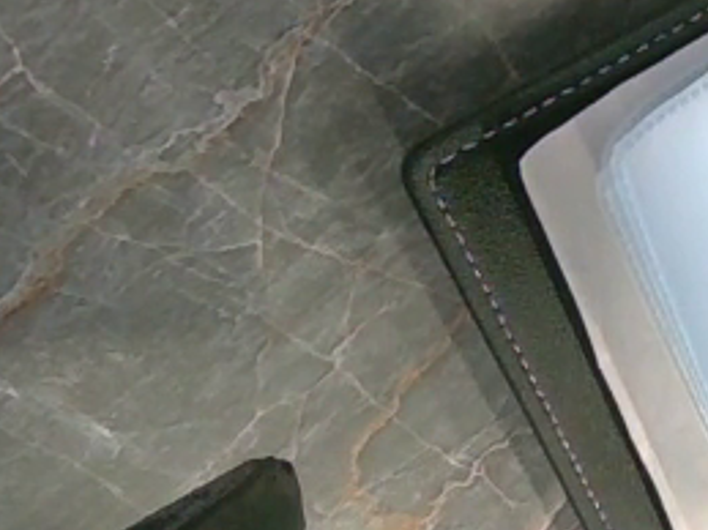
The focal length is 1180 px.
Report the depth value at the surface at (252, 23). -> Looks like 15.6 cm.
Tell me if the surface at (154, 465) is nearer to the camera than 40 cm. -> Yes
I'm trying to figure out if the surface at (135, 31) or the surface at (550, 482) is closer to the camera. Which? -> I'd say the surface at (135, 31).
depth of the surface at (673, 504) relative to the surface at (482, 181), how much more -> Just about 2.7 cm.
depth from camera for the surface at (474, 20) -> The surface at (474, 20) sits about 16.3 cm away.
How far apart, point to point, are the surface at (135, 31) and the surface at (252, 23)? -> Roughly 1.4 cm.
